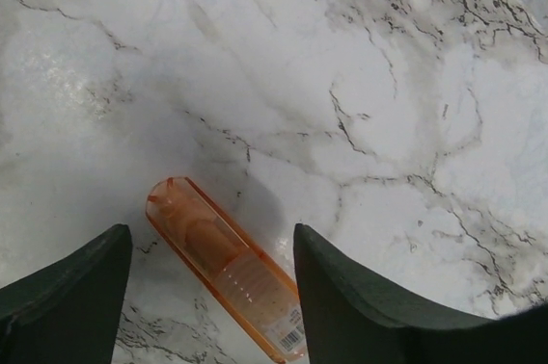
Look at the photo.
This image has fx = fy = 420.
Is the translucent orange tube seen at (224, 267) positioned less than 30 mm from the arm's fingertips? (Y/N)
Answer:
Y.
